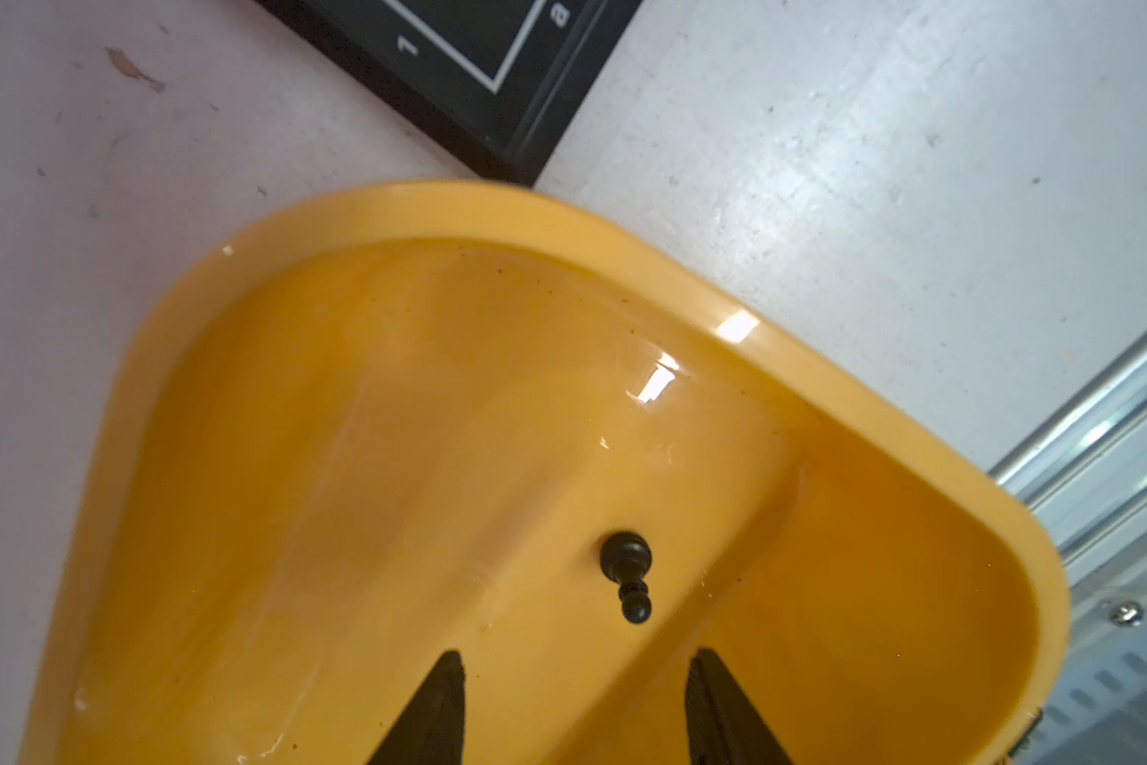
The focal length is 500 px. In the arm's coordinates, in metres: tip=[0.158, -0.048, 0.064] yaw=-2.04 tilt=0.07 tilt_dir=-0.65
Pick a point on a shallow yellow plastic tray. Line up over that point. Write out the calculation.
Shallow yellow plastic tray: at (435, 383)
Spot straight below the gripper: (563, 505)
Error right in the image ≈ -0.032 m
Error up in the image ≈ 0.037 m
Image right, in the arm's axes = (cos(yaw), sin(yaw)) = (cos(-2.04), sin(-2.04)) = (-0.452, -0.892)
Image up, in the arm's axes = (-sin(yaw), cos(yaw)) = (0.892, -0.452)
Move = error right × image right + error up × image up = -0.032 × (-0.452, -0.892) + 0.037 × (0.892, -0.452) = (0.047, 0.012) m
Target = tip + move = (0.158, -0.048) + (0.047, 0.012) = (0.205, -0.036) m
Length of the move = √(0.047² + 0.012²) = 0.049 m
Lined up already (within 0.02 m)? 0.049 ≥ 0.02, so no
